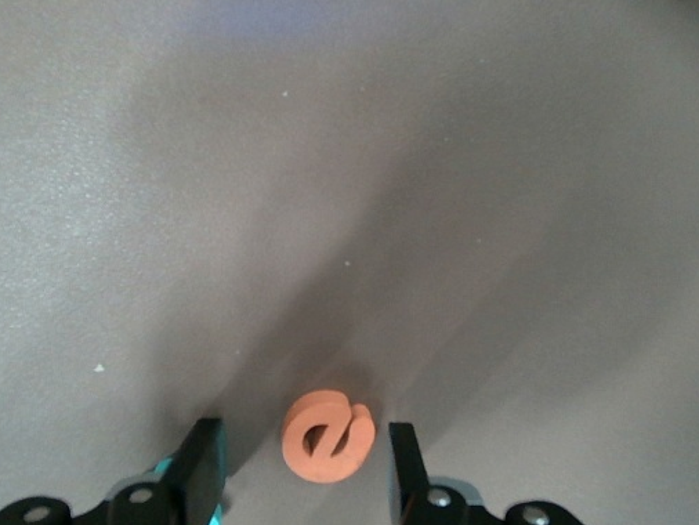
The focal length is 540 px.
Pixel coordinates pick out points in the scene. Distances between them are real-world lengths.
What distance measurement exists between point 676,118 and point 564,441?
0.340 ft

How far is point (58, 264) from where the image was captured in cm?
13.7

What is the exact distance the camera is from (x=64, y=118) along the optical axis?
0.130 meters

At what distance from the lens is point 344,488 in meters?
0.164

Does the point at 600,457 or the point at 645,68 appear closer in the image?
the point at 645,68

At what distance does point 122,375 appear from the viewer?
146 millimetres

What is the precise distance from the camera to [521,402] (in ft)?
0.544

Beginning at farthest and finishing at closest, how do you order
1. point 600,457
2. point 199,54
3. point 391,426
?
point 600,457 > point 391,426 > point 199,54

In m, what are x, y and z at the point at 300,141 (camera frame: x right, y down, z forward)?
(-0.013, -0.032, 0.139)

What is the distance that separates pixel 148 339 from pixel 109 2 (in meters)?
0.085

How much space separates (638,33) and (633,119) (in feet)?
0.075

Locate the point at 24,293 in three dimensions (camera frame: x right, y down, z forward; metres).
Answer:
(-0.085, 0.008, 0.137)

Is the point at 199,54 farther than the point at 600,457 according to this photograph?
No

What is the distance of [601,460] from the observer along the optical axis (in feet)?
0.574

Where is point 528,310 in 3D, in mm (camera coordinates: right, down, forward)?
(53, 14, 159)

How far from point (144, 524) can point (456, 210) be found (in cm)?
10.7

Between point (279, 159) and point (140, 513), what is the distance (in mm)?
88

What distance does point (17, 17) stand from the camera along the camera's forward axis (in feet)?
0.405

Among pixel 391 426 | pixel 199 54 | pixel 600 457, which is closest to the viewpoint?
pixel 199 54

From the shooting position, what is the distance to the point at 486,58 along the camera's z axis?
0.141 m

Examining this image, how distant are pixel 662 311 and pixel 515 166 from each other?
0.068 m

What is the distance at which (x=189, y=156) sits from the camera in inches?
5.36

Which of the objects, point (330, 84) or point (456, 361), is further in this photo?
point (456, 361)
